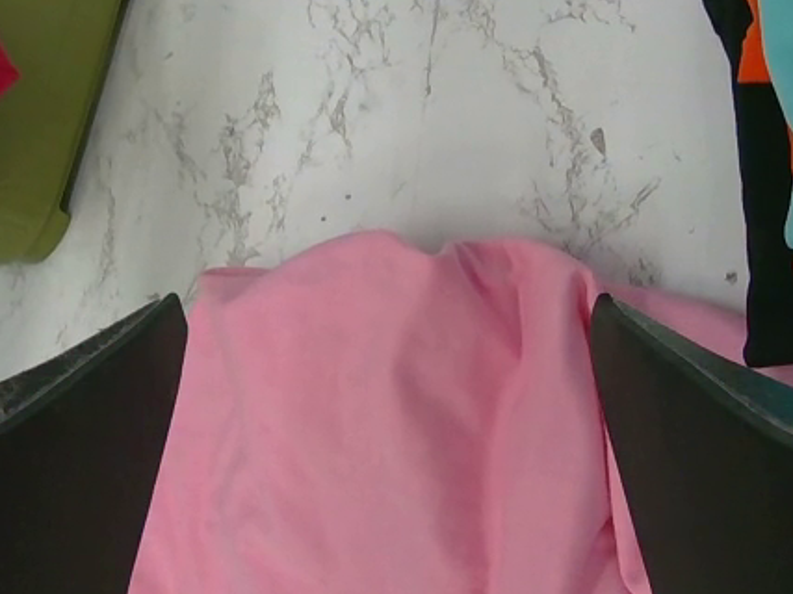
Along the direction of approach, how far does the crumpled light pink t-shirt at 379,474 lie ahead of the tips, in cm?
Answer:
Approx. 4.4cm.
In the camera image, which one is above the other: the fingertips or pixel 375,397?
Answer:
The fingertips appear above pixel 375,397 in the camera image.
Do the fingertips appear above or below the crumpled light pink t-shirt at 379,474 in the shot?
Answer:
In the shot, the fingertips are above the crumpled light pink t-shirt at 379,474.
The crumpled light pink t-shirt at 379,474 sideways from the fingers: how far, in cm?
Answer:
0.4cm to the left, roughly.
